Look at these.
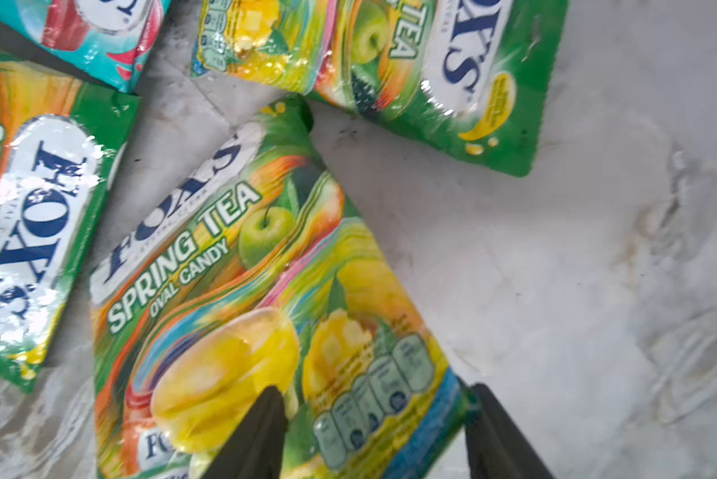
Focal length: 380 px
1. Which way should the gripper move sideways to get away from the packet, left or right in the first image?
right
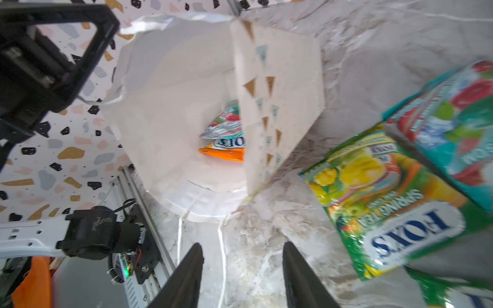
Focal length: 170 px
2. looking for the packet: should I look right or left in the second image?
right
